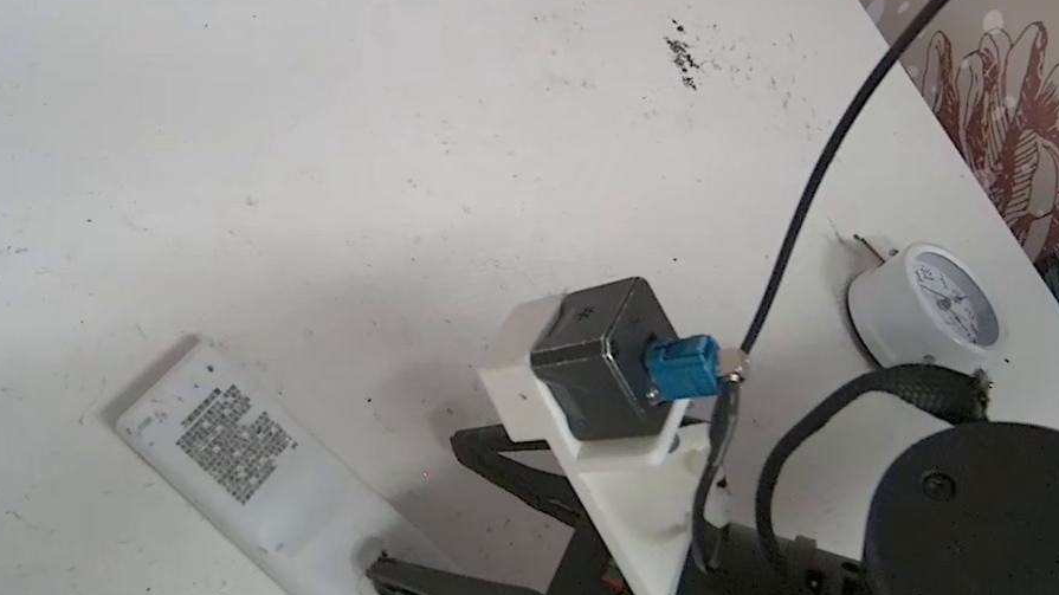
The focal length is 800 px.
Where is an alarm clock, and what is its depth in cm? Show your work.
Location: (924, 316)
Endpoints: (848, 301), (997, 310)
Apparent size = √((997 − 848)² + (310 − 301)²) = 149 px
Actual size ≈ 9.4 cm
Depth = focal length × actual size ÷ apparent size = 800 × 9.4 ÷ 149 = 50.5 cm
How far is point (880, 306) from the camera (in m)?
0.51
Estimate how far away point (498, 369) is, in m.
0.22
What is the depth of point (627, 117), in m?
0.54
